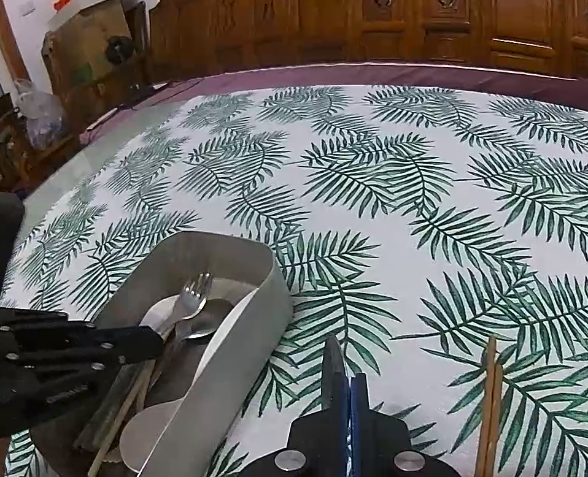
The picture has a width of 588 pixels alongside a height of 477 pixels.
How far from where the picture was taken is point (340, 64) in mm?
1255

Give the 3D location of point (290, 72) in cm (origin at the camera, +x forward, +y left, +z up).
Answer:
(130.5, 2.9, 61.7)

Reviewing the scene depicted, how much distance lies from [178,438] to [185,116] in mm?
736

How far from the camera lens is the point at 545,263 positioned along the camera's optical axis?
0.257 meters

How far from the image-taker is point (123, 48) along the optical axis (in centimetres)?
163.9

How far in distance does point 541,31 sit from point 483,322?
3.711ft

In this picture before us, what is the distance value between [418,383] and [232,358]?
116 mm

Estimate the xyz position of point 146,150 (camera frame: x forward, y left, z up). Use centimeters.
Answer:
(69.1, 29.1, 17.8)

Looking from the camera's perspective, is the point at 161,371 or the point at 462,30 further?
the point at 462,30

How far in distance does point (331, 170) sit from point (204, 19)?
5.091ft

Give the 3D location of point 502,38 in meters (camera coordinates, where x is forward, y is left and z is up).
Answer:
(0.943, -0.619, 0.663)

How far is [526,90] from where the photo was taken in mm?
811

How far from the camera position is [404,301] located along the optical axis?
0.266m

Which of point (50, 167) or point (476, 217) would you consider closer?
point (476, 217)

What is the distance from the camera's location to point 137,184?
570mm

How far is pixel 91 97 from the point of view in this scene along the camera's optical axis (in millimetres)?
1629

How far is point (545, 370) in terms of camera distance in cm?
19.1

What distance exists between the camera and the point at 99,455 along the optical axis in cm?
21.4

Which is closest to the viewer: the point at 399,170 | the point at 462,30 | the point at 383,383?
the point at 383,383

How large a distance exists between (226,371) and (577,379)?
0.737 ft

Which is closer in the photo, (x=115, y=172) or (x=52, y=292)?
(x=52, y=292)

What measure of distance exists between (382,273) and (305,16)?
1.344 metres

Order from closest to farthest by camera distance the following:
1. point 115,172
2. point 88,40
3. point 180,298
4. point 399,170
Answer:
point 180,298 < point 399,170 < point 115,172 < point 88,40
